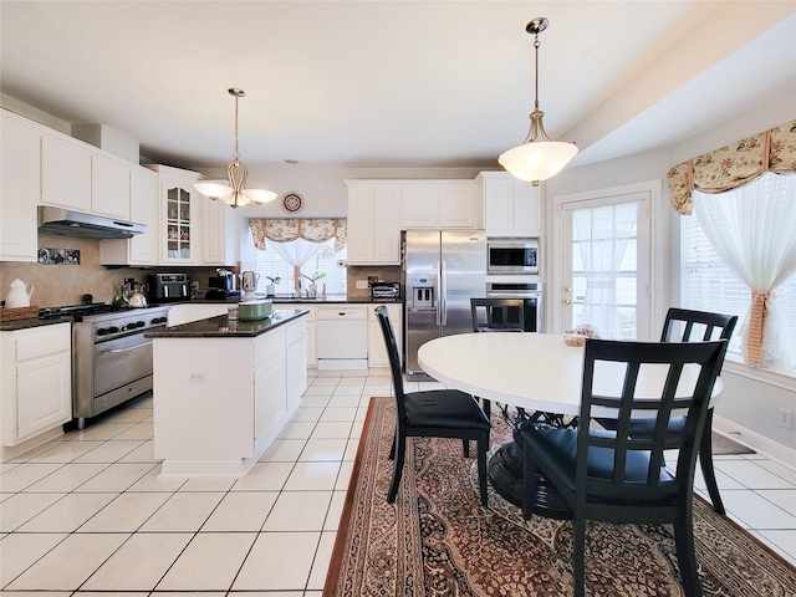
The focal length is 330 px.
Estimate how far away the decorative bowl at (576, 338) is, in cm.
190.8
